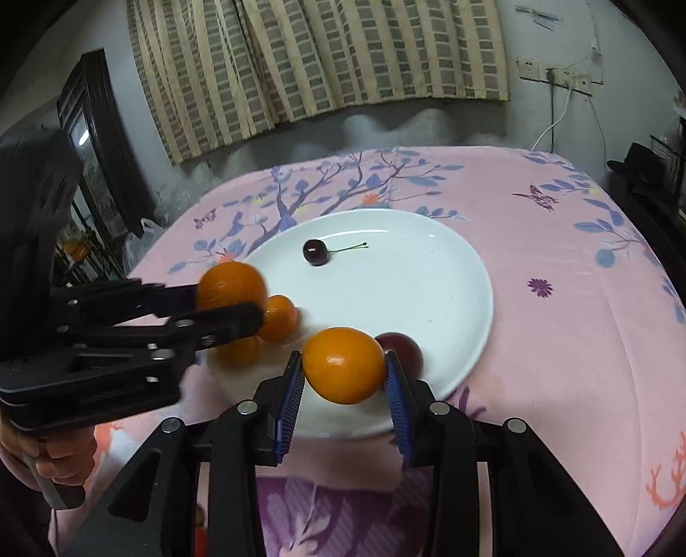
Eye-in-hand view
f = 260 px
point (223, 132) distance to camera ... 75.9 centimeters
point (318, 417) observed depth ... 15.5 centimeters
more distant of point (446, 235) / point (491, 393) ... point (446, 235)
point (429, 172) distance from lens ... 39.8 centimeters
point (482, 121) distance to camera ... 69.2 centimeters
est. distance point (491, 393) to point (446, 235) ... 15.4 centimeters
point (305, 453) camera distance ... 15.6 centimeters
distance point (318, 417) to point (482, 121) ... 100.1 centimeters
